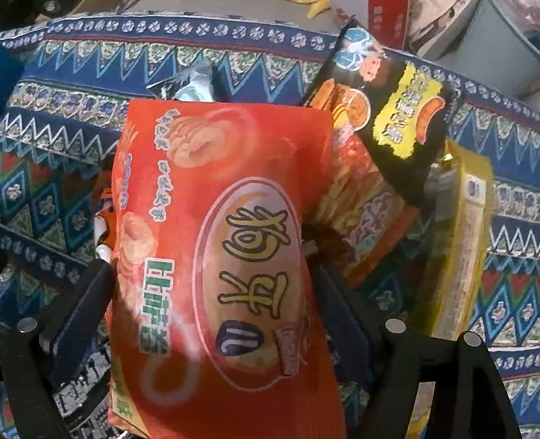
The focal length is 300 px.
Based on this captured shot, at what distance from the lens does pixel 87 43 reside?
0.19 meters

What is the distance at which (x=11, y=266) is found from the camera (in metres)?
0.17

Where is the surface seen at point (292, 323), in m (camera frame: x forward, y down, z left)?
(0.094, 0.034, -0.008)

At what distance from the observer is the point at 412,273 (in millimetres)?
186

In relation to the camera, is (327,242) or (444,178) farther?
(444,178)

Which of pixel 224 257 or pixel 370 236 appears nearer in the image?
pixel 224 257

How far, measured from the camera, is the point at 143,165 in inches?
4.03

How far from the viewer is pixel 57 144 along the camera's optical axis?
0.611 feet

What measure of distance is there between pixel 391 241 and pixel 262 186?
0.11m

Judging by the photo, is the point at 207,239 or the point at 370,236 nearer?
the point at 207,239

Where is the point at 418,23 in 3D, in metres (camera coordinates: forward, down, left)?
(0.534, -0.440, -0.383)

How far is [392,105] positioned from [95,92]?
22.2cm

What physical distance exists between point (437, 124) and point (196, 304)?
6.80 inches

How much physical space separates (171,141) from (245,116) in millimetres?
30

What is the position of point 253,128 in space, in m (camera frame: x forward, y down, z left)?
(0.108, -0.034, 0.006)

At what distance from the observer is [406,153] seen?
0.546 ft

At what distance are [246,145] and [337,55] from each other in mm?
112

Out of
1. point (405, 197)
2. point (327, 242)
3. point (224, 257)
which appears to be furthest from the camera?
point (405, 197)

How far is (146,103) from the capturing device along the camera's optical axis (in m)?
0.12

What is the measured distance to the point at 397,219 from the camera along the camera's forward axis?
0.550 ft

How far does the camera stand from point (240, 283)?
92 mm

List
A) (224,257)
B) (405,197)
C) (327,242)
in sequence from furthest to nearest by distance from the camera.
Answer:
(405,197), (327,242), (224,257)

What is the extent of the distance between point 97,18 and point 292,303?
0.918 ft
